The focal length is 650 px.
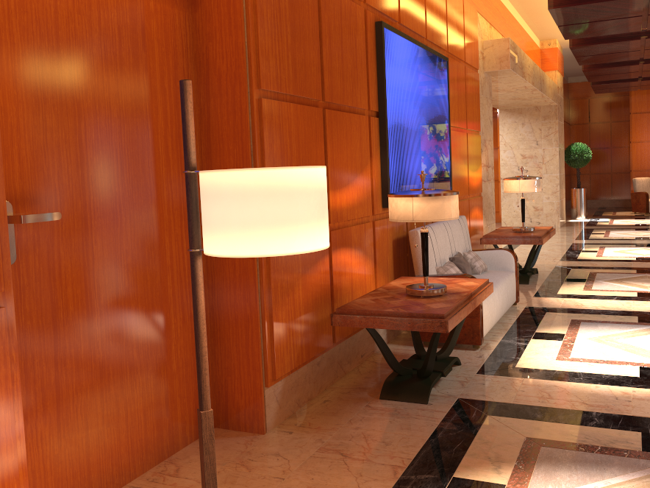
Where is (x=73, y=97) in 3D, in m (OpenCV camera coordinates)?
(-1.08, -0.63, 2.81)

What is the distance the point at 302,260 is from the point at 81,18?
180cm

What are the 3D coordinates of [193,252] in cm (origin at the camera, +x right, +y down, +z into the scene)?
(-33, 2, 162)

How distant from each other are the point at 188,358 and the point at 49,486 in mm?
982

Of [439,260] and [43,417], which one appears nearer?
[43,417]

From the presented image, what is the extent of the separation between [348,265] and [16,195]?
8.02ft

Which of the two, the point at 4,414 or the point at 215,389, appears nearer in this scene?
the point at 4,414

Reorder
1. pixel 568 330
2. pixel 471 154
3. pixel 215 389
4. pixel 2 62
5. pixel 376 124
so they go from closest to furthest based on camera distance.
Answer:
pixel 2 62 < pixel 215 389 < pixel 376 124 < pixel 568 330 < pixel 471 154

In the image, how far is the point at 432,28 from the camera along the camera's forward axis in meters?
6.44

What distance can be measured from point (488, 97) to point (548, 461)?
689 cm

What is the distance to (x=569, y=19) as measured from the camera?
827 centimetres

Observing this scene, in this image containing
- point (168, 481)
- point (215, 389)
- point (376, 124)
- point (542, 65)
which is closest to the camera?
point (168, 481)

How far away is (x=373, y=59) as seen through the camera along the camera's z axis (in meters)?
4.98

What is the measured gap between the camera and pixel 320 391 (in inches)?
168

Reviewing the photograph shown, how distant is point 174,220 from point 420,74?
329 cm

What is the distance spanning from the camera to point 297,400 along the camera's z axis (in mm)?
3989

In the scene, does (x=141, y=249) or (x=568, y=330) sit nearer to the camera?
(x=141, y=249)

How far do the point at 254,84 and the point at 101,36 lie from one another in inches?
32.7

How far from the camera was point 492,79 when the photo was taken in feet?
31.9

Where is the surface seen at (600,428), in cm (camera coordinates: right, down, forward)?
(147, 99, 348)

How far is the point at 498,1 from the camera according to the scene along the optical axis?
9.73 m

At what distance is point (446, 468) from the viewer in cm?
312

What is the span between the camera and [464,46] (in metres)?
7.69
